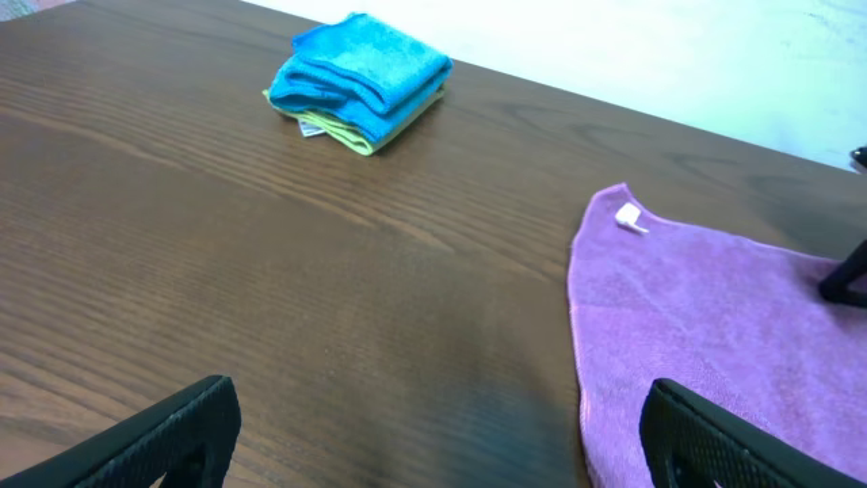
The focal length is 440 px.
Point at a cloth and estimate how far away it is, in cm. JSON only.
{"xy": [362, 73], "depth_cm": 35.2}
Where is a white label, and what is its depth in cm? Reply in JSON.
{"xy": [312, 129], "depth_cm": 39.4}
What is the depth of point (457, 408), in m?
0.239
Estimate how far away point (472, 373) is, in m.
0.256
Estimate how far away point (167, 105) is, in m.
0.391
